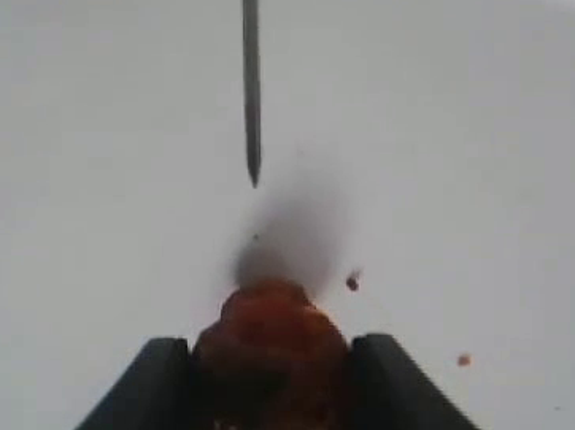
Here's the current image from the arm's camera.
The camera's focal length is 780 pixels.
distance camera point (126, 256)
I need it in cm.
approximately 19.5 cm
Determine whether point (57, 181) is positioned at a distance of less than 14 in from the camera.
yes
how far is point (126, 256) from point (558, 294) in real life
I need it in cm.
approximately 12.2 cm
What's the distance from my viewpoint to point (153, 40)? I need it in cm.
approximately 18.2 cm
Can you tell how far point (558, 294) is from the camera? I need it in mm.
approximately 228 mm
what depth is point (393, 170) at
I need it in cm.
approximately 20.5 cm
